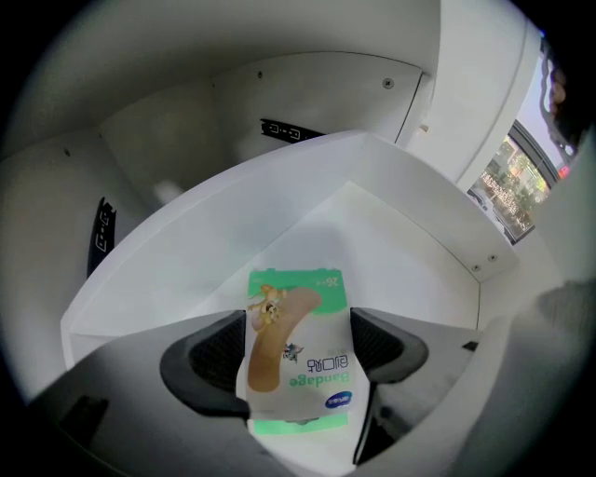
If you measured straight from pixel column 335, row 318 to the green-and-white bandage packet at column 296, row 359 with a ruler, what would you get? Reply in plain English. Estimated: 4.6 cm.
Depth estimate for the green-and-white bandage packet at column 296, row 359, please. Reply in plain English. Close to 9.0 cm.
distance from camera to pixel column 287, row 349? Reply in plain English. Roughly 9.4 cm.
